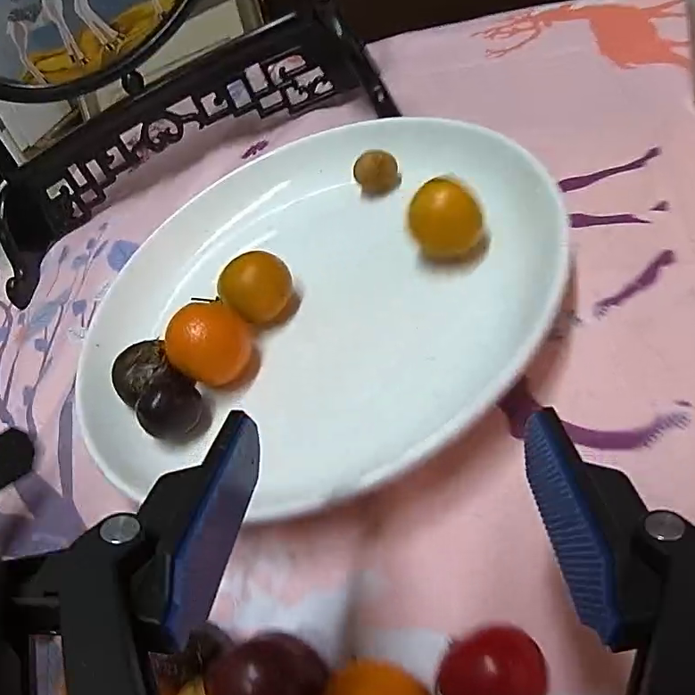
Would the dark plum at (266, 685) need a longer hook than the small brown fruit at (375, 169) to pull it in to the camera? Format: JSON
=> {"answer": "no"}
For an arm entering from the left edge of the camera's view, which of the small brown fruit at (375, 169) or the dark plum at (266, 685) is first in line? Format: JSON
=> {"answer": "the dark plum"}
If the dark plum at (266, 685) were shoved sideways into the yellow-orange fruit at (446, 217), which side of the dark plum at (266, 685) would take the hit, right or left, as the camera sees it? Format: JSON
=> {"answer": "right"}
Is the sign of range_to(the dark plum at (266, 685)) minus range_to(the yellow-orange fruit at (446, 217)) positive or negative? Format: JSON
=> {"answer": "negative"}
Cutting away the image from the bottom up, is the small brown fruit at (375, 169) gone before the dark plum at (266, 685)? Format: JSON
=> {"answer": "no"}
